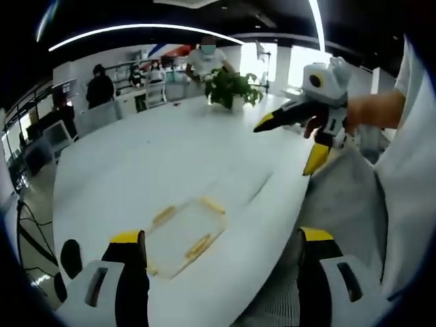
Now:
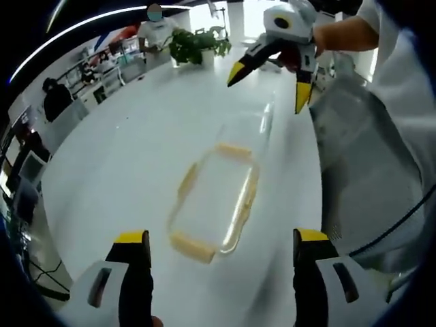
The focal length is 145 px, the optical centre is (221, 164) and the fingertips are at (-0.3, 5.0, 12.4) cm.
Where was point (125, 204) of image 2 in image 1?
[118, 210]
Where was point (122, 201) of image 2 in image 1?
[117, 207]
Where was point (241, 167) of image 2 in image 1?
[210, 222]
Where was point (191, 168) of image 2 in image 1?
[168, 208]
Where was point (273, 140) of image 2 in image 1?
[252, 206]
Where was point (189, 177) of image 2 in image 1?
[164, 214]
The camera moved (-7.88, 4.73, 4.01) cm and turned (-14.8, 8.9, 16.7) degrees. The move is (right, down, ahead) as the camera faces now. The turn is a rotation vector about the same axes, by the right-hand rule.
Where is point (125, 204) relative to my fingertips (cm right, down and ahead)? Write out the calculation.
In image 1: (118, 210)
Lens distortion: too large to triangulate
Estimated depth: about 22.4 cm
Right of the camera: about -18.3 cm
Down from the camera: about 7.6 cm
Offset = (right, down, depth) - fingertips = (-18.3, 7.6, 22.4) - (-0.3, 5.0, 12.4) = (-18.0, 2.6, 10.0) cm
Is that point where the fingertips would close? no
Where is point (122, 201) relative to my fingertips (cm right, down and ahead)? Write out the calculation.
In image 1: (117, 207)
Lens distortion: too large to triangulate
Estimated depth: about 22.8 cm
Right of the camera: about -19.5 cm
Down from the camera: about 7.3 cm
Offset = (right, down, depth) - fingertips = (-19.5, 7.3, 22.8) - (-0.3, 5.0, 12.4) = (-19.2, 2.3, 10.4) cm
Is that point where the fingertips would close? no
